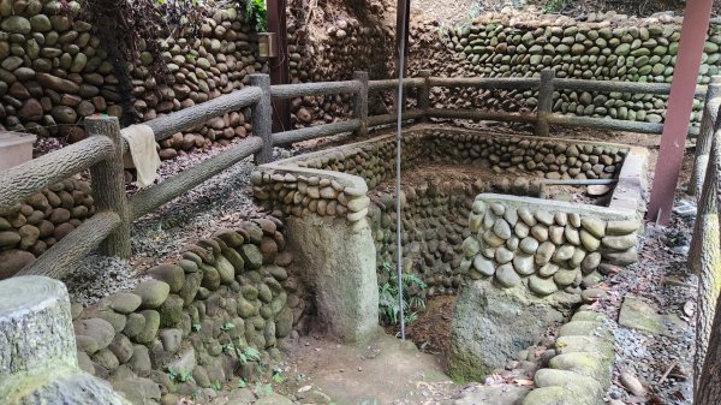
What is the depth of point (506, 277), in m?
3.473
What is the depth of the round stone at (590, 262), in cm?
331.9
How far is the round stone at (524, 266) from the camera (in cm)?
343.6
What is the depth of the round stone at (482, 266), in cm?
356.6
